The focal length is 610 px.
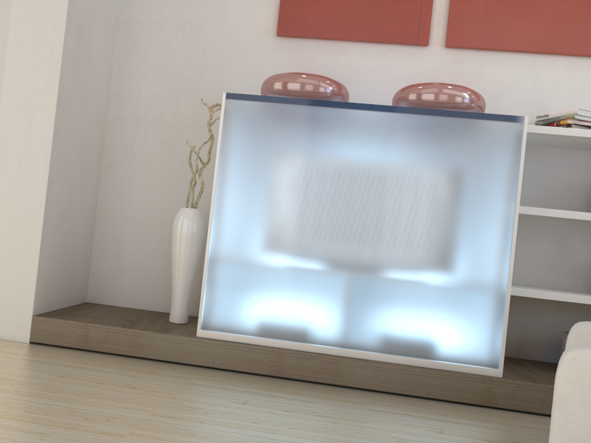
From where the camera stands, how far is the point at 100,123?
412 cm

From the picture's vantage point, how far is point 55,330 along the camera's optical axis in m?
3.48

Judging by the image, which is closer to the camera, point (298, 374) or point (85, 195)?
point (298, 374)

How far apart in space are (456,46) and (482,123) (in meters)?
0.89

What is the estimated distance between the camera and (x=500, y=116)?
3282mm

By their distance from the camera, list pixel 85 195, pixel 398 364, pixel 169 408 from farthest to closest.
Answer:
1. pixel 85 195
2. pixel 398 364
3. pixel 169 408

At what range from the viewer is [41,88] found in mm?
3523

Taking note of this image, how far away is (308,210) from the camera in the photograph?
338 centimetres

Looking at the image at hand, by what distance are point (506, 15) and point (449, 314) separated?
1.99 meters

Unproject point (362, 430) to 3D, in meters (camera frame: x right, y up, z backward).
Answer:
(0.29, -0.90, -2.64)

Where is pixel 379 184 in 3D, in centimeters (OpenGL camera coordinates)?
(46, 20, -334)

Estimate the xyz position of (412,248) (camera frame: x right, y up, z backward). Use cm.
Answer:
(63, -15, -332)

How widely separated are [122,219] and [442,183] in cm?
219

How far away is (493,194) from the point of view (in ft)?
10.8

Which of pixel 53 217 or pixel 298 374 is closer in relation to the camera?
pixel 298 374

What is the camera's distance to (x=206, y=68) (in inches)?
163

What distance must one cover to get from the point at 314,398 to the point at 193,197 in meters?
1.52

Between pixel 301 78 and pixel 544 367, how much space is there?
2.24m

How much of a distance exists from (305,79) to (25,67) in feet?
5.41

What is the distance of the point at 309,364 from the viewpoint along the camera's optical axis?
10.9 ft

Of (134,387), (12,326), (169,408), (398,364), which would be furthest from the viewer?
(12,326)

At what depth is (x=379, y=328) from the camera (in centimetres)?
333

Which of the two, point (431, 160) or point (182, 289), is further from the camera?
point (182, 289)
